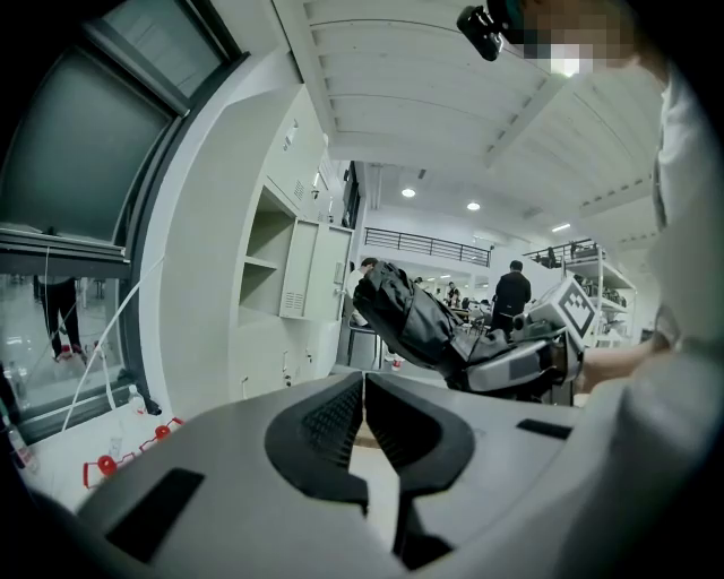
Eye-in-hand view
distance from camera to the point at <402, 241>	478cm
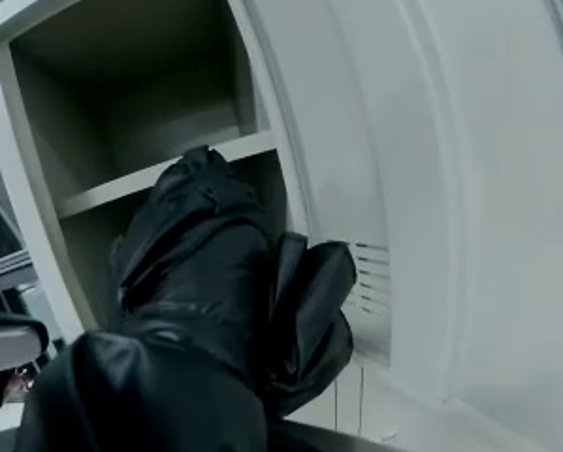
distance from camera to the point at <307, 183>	27cm
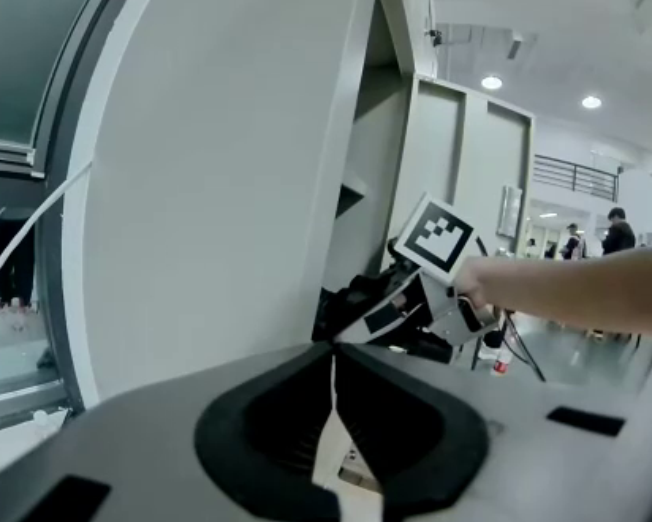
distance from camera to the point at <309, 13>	10cm
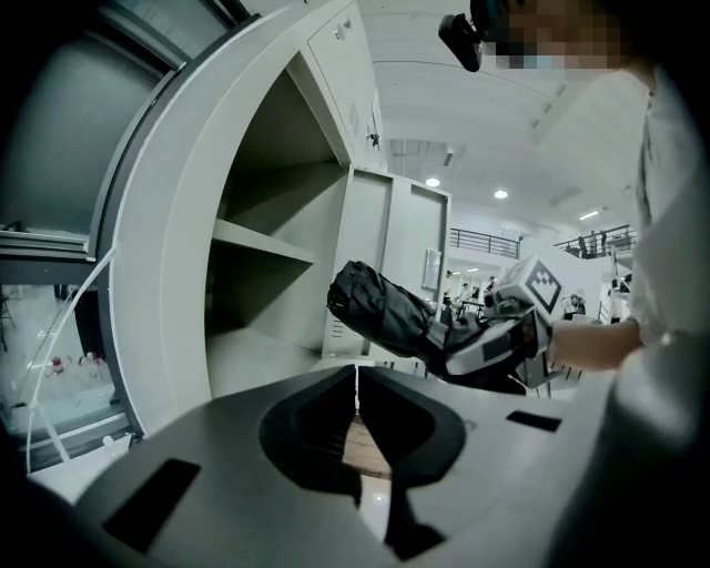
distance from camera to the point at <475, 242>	509cm
